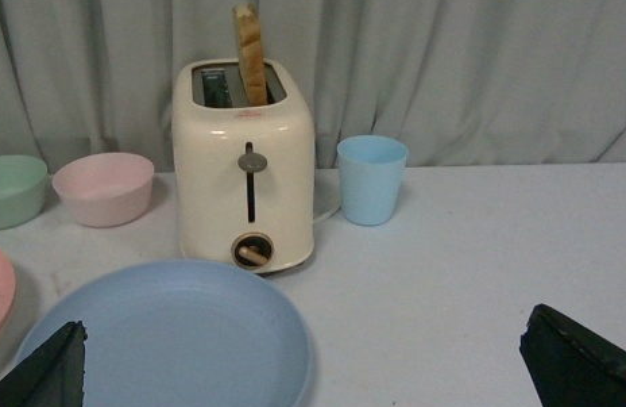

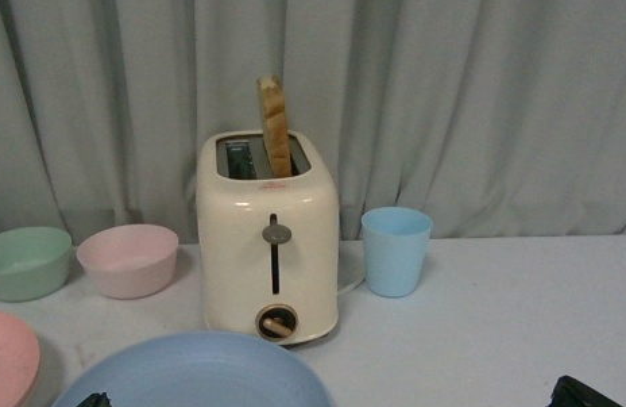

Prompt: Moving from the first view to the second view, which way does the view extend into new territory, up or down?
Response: Up.

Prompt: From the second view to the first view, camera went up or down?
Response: Down.

